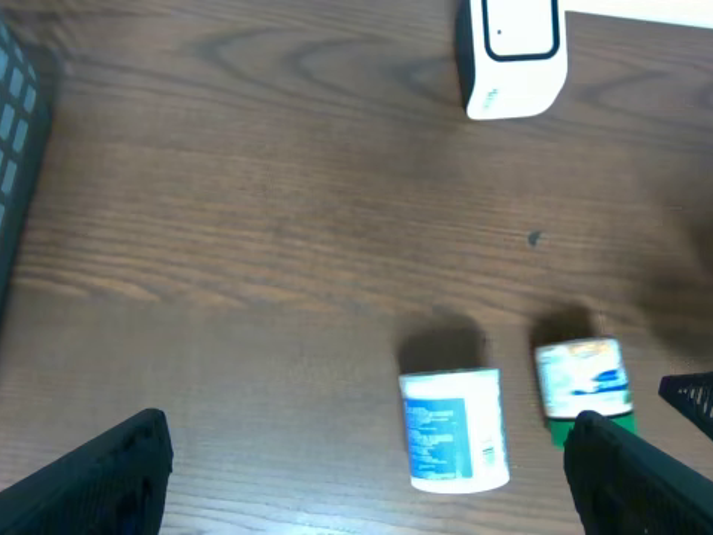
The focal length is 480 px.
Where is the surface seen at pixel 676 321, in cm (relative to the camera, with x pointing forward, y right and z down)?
(45.4, 30.7, 5.2)

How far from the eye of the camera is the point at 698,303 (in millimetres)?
459

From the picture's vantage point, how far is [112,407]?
0.401m

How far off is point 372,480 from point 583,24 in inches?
20.38

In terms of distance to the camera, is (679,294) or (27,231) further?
(679,294)

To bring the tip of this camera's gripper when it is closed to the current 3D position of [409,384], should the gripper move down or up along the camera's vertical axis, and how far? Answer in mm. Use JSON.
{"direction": "down", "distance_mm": 54}

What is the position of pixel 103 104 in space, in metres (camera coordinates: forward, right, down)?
(0.459, -0.241, -0.155)

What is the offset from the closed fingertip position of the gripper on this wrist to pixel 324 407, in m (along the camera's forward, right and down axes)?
(0.318, -0.028, 0.086)

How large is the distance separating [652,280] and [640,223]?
57mm

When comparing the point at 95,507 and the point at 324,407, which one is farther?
the point at 324,407

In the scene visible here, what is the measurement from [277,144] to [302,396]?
0.769 feet

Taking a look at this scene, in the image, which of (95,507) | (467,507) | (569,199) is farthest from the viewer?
(569,199)

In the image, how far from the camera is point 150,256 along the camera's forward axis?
431 millimetres

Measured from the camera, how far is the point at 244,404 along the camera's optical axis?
409mm

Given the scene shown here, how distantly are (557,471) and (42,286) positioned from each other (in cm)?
47.6

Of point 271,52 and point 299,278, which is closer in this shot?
point 299,278

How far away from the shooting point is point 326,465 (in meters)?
0.403

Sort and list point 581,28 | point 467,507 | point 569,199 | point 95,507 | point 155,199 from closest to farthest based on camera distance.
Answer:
point 95,507 < point 467,507 < point 155,199 < point 569,199 < point 581,28

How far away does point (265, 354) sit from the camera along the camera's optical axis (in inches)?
16.52

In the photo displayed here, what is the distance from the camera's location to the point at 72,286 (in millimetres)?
420

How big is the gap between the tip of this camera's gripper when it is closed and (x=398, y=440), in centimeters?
33.9

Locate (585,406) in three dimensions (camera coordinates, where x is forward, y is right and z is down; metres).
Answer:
(0.369, 0.178, 0.108)

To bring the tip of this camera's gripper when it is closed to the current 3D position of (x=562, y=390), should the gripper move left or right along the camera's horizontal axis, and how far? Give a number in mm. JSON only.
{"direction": "right", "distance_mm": 161}

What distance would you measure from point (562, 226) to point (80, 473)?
1.537 ft

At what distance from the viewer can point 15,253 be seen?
422 millimetres

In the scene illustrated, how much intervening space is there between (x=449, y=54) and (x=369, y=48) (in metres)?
0.084

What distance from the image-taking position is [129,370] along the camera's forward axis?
0.408 meters
